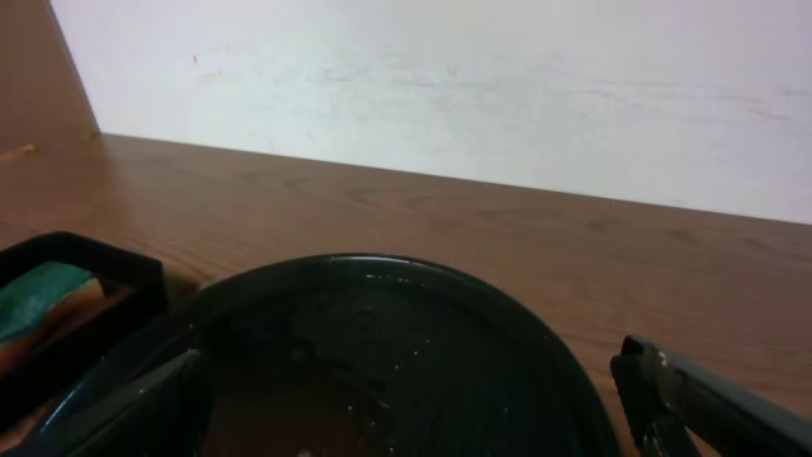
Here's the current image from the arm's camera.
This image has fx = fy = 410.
Question: The black tray at (382, 272) closer than 60 cm to the fingertips?
Answer: Yes.

